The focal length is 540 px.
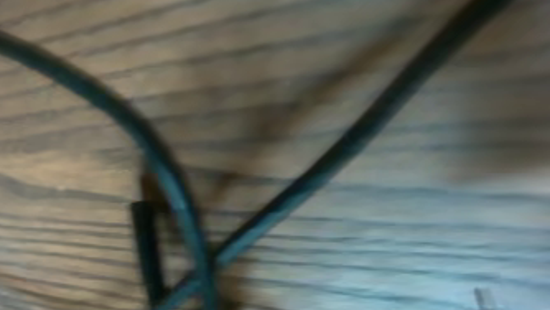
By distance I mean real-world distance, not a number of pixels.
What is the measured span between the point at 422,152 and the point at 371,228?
0.93 inches

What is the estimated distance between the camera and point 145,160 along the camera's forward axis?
14.7cm

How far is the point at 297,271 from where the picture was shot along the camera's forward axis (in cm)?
14.6

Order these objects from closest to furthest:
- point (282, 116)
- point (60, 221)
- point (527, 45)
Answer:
point (527, 45)
point (282, 116)
point (60, 221)

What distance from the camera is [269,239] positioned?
145mm

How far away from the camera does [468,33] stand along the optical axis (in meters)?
0.110

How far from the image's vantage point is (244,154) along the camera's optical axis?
0.137m

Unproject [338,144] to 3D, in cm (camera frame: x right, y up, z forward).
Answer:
(1.5, 0.3, 12.7)

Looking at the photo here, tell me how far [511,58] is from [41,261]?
152 millimetres

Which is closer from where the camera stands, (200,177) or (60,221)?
(200,177)

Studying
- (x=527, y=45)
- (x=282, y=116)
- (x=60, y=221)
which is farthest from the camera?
(x=60, y=221)

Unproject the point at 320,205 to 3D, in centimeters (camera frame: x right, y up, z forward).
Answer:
(1.1, -1.3, 13.7)

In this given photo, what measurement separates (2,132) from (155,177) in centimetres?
5.4

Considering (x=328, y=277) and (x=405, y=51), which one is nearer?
(x=405, y=51)

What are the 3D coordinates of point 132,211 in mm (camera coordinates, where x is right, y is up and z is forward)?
(-41, -16, 149)

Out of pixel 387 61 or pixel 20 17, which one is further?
pixel 20 17

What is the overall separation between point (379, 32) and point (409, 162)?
3.1 cm

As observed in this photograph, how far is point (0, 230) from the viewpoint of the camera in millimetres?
176

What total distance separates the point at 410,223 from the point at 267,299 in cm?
4.7

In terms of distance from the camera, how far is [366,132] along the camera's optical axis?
124 mm

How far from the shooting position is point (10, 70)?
0.492 feet

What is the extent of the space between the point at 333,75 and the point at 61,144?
0.084m

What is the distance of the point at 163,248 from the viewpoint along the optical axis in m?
0.157
